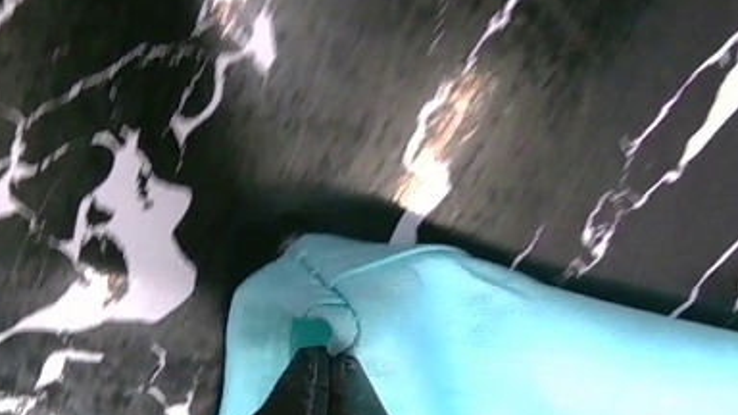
How far left/right must the TCP travel to sit in line with the teal cloth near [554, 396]? The TCP must translate sideways to align with the teal cloth, by 2.2 inches to the right.
How far forward until the jaws are level with the teal cloth? Along the tool axis, the teal cloth sits beyond the tool tip by 0.8 inches.
